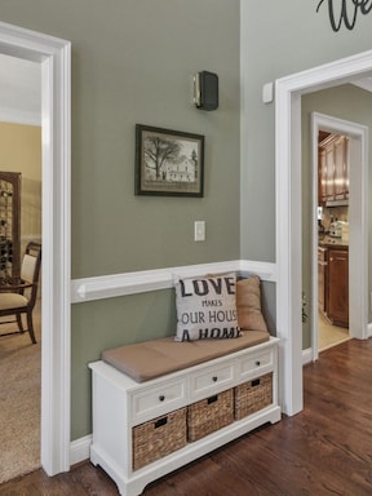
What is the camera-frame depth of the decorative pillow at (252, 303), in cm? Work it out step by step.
Edges: (246, 276), (254, 330)
Actual size across the line of sight ≈ 37.4 cm
Size in the image = √((254 - 246)² + (330 - 276)²) = 55 px
Focal length ≈ 380 px
Distance = focal length × actual size / size in the image = 380 × 37.4 / 55 = 258.4 cm
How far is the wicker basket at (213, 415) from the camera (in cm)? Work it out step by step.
Edges: (232, 389), (189, 442)
Actual size across the line of sight ≈ 38.5 cm
Size in the image = √((232 - 189)² + (442 - 389)²) = 68 px
Distance = focal length × actual size / size in the image = 380 × 38.5 / 68 = 215.1 cm
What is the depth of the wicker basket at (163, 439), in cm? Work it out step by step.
Edges: (185, 409), (133, 469)
Actual size across the line of sight ≈ 40.3 cm
Size in the image = √((185 - 133)² + (469 - 409)²) = 79 px
Distance = focal length × actual size / size in the image = 380 × 40.3 / 79 = 193.8 cm
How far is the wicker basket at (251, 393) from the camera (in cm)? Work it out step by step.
Edges: (271, 373), (236, 419)
Actual size across the line of sight ≈ 35.4 cm
Size in the image = √((271 - 236)² + (419 - 373)²) = 58 px
Distance = focal length × actual size / size in the image = 380 × 35.4 / 58 = 231.9 cm
